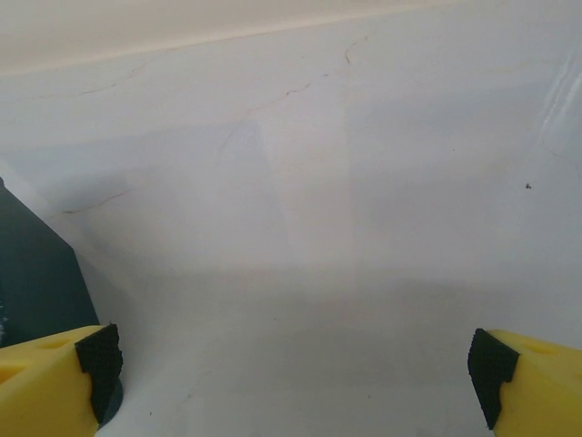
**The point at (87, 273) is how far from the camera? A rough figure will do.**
8 inches or so.

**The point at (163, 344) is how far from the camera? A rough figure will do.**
7 inches or so.

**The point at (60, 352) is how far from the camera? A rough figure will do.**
3 inches or so.

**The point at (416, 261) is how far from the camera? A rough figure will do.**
7 inches or so.

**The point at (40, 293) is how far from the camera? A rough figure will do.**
6 inches or so.

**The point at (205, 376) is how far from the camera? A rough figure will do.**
6 inches or so.

